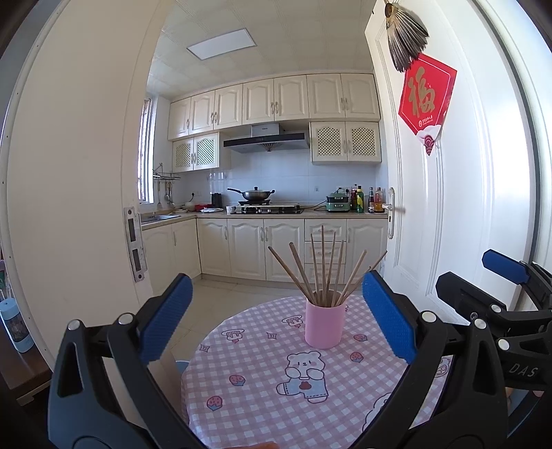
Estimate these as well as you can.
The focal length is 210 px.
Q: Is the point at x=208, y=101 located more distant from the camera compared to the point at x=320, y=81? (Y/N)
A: Y
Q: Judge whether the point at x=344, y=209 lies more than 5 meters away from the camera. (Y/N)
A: N
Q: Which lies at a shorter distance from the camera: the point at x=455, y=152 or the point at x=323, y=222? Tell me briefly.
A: The point at x=455, y=152 is the nearer one.
